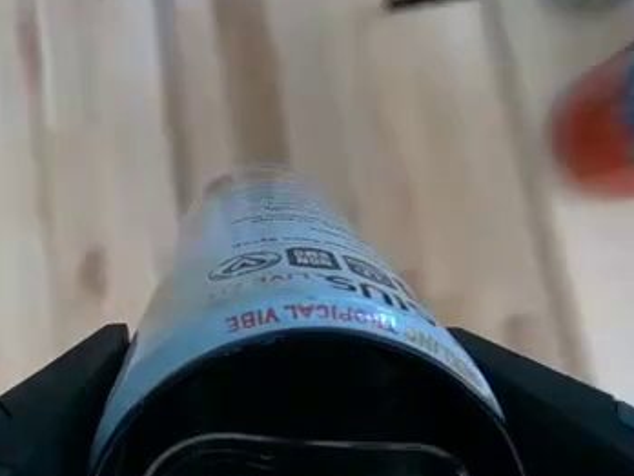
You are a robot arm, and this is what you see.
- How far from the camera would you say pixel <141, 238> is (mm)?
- I'd say 418mm.
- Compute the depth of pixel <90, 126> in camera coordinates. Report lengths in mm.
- Its depth is about 422mm.
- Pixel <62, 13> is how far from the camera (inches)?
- I'd say 17in.
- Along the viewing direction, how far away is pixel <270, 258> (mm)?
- Looks like 88mm.
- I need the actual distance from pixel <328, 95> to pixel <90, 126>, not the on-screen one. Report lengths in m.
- They're about 0.18m apart.
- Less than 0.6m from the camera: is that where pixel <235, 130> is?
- Yes
